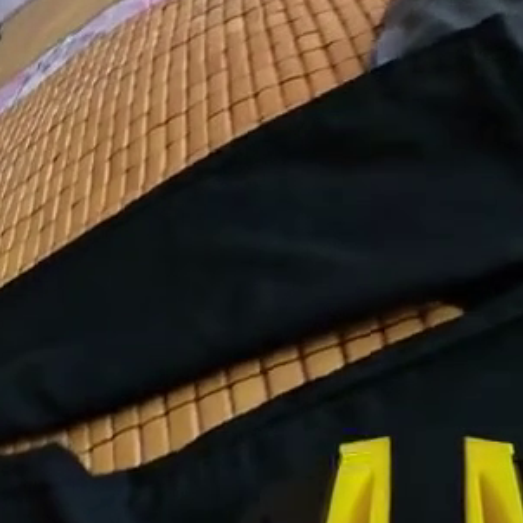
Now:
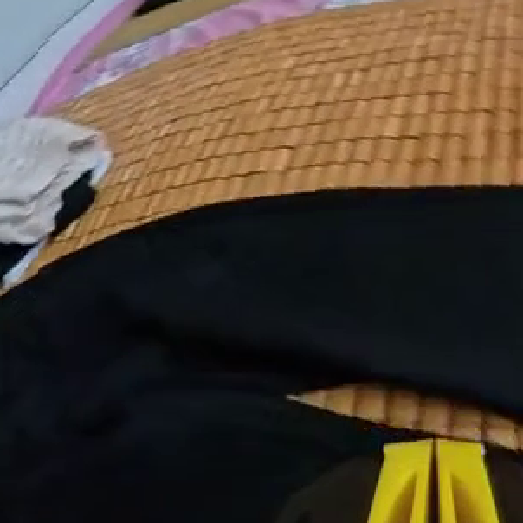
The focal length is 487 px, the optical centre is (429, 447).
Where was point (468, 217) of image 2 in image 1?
[60, 265]
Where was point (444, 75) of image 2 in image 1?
[65, 135]
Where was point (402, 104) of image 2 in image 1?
[35, 182]
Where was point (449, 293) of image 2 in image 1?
[47, 344]
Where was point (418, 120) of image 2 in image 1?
[44, 191]
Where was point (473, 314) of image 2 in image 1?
[63, 353]
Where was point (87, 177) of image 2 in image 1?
out of view
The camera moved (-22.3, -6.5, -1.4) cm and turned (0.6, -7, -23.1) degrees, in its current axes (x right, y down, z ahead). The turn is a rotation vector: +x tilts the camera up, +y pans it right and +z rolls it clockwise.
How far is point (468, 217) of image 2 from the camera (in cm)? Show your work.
In image 1: (60, 265)
Lens distortion: too large to triangulate
Depth ≈ 38.1 cm
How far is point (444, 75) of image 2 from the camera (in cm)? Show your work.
In image 1: (65, 135)
Lens distortion: too large to triangulate
Depth ≈ 47.9 cm
